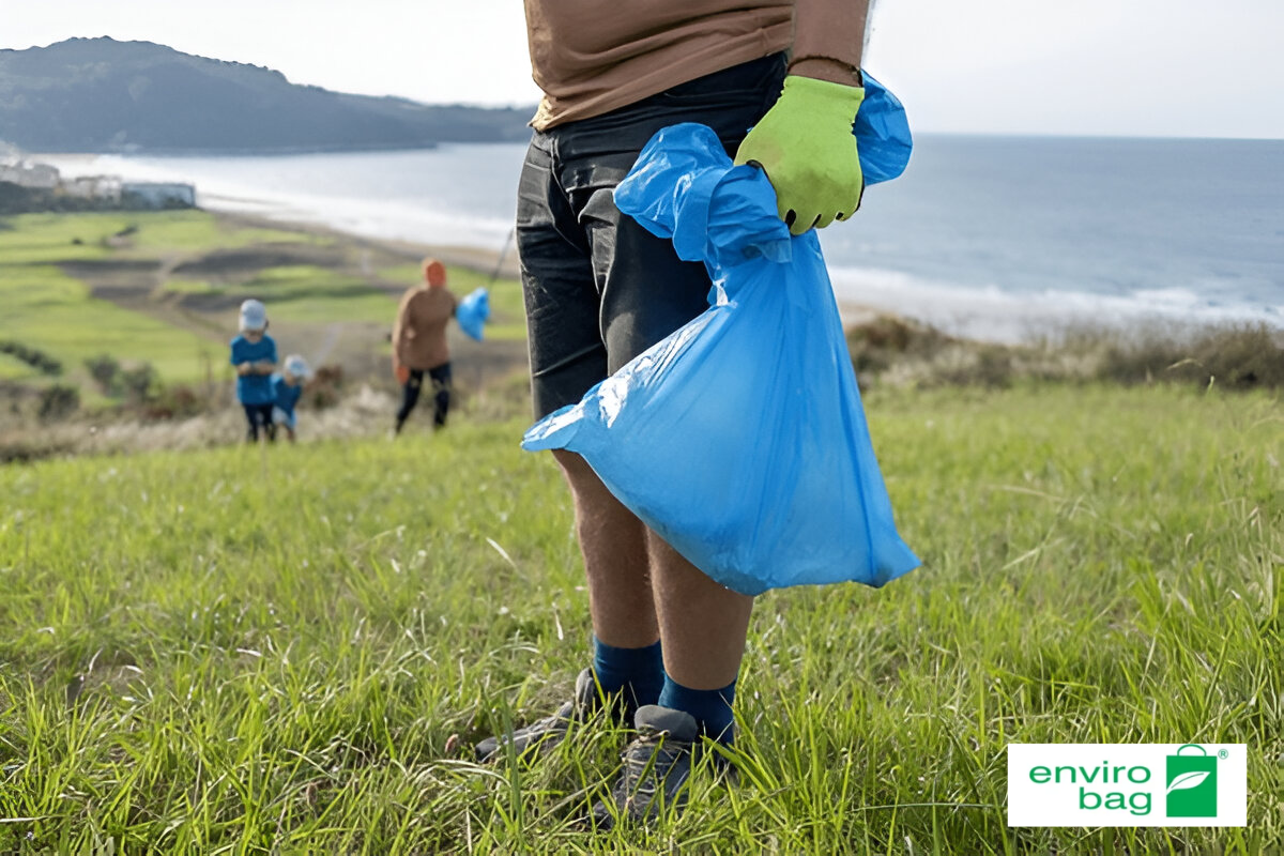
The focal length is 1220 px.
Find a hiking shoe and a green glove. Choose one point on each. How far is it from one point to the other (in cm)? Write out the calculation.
Hiking shoe: at (651, 767), depth ≈ 180.2 cm
Green glove: at (809, 152), depth ≈ 160.4 cm
Gap across the image ≈ 88.8 cm
Depth gap = 180.2 - 160.4 = 19.8 cm
Total distance = √(gap across the image² + depth gap²) = √(88.8² + 19.8²) = 91.0 cm
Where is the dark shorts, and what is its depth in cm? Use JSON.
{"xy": [605, 246], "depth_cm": 176.1}
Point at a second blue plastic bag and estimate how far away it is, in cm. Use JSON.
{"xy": [738, 394], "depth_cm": 161.5}
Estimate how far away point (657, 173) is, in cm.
163.1
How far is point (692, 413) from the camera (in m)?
1.61
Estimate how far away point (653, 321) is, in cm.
172.8
